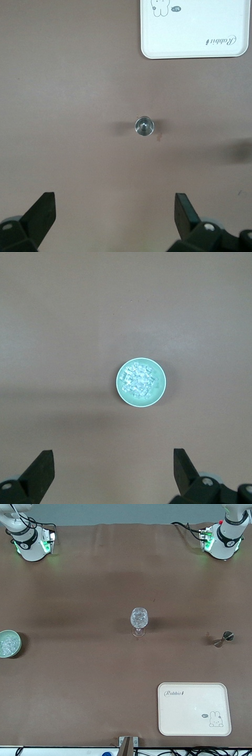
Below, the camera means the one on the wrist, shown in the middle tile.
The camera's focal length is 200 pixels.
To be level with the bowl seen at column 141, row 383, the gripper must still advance 41.4 cm.
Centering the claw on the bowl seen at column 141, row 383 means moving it 5.5 cm to the right and 0.0 cm up.
